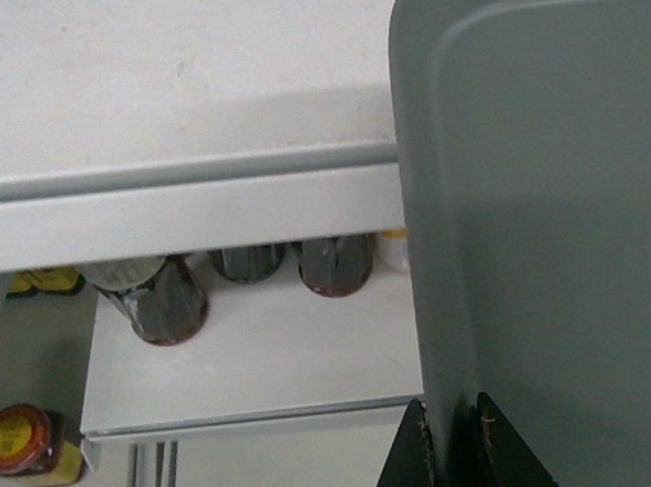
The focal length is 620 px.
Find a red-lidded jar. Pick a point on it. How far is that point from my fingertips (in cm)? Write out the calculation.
Where the fingertips would meet: at (443, 415), depth ≈ 10.0 cm
Red-lidded jar: at (29, 446), depth ≈ 63.3 cm
Ahead = object depth − fingertip depth = 63.3 − 10.0 = 53.3 cm
Right of the fingertips ≈ -38.2 cm
Down from the fingertips ≈ 15.4 cm
Distance = √(ahead² + right² + down²) = √(53.3² + (-38.2)² + 15.4²) = 67.4 cm
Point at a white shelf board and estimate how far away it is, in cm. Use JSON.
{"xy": [278, 351], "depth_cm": 51.9}
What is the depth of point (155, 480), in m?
0.73
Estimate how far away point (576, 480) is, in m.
0.10
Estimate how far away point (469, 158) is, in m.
0.13
